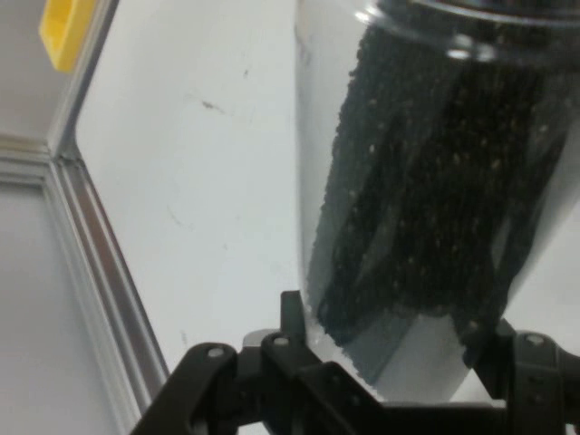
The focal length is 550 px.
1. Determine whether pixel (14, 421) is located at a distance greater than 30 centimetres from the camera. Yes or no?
yes
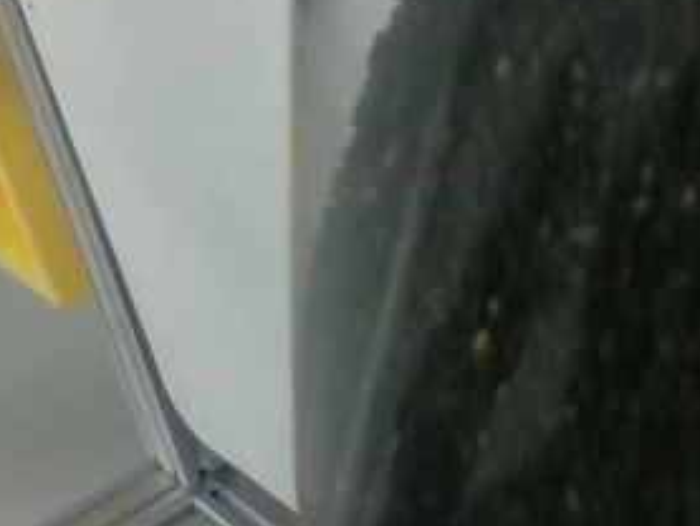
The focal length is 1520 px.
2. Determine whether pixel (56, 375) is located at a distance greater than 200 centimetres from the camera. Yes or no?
no
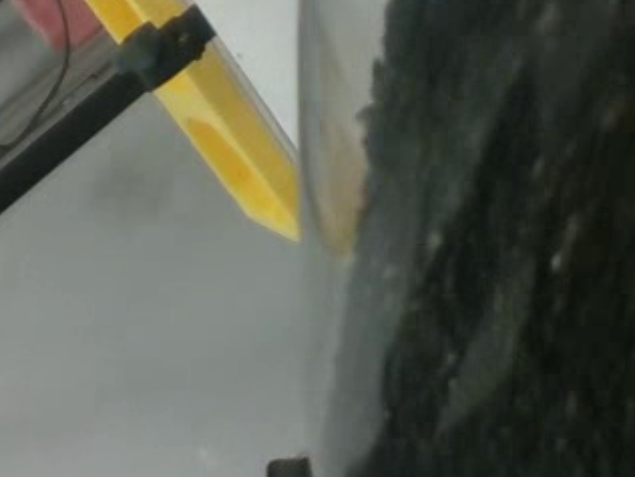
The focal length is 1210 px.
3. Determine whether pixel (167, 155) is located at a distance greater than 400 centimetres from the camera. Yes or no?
no
